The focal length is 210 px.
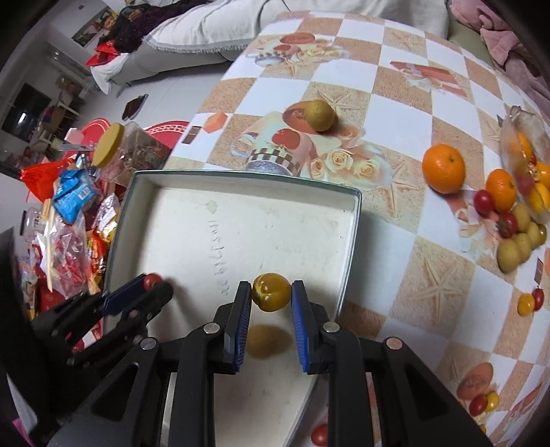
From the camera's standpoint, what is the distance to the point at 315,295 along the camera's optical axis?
5.60 inches

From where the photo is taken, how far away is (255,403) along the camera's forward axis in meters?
0.135

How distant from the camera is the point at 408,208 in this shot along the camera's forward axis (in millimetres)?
135

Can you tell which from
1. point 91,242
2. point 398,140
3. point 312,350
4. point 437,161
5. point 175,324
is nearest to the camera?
point 312,350

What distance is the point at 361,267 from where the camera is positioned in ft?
0.456

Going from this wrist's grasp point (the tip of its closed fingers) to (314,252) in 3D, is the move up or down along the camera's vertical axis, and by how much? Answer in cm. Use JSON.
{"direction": "up", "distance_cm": 2.4}

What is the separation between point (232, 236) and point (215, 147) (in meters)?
0.097

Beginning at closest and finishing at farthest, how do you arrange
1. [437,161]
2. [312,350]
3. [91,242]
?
[312,350], [437,161], [91,242]

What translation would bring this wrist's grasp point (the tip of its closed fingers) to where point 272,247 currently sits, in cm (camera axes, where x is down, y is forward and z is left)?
(-2.7, 2.8, -0.1)

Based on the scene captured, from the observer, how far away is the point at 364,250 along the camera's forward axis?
14.1 cm

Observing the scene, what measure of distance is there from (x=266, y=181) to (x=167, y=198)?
0.119 m

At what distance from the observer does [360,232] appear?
0.144 metres

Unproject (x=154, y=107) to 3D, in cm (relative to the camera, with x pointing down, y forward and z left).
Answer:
(-94.5, 118.9, 85.5)

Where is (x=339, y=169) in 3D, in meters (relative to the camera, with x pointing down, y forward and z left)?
(-0.052, 0.157, -0.055)

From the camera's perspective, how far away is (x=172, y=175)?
0.545ft

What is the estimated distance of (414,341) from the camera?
0.377 ft

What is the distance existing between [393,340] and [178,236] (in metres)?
0.183

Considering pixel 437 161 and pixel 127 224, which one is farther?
pixel 127 224

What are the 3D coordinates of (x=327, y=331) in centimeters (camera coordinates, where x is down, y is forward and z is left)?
(3.7, 7.2, -2.2)

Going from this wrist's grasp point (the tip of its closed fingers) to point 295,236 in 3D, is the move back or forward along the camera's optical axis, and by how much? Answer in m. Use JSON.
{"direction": "forward", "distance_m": 0.025}

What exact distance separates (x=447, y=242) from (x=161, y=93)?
1.838m

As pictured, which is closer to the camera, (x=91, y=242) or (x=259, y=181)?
(x=259, y=181)

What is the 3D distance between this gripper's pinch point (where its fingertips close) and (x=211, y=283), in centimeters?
6.0

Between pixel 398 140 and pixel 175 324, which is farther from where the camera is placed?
pixel 175 324

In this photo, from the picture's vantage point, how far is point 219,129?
20.0 cm

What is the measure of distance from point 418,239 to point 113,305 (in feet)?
0.802

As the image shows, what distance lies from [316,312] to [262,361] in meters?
0.087
